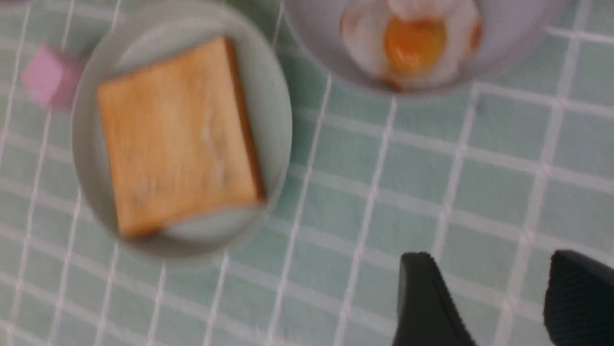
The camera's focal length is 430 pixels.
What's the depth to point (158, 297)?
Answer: About 35.3 cm.
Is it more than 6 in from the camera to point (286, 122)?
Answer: Yes.
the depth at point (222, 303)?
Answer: It's 33.5 cm away.
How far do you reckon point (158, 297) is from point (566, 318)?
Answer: Around 32.0 cm.
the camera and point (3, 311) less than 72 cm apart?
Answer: Yes.
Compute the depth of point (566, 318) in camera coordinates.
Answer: 10.1 cm from the camera.
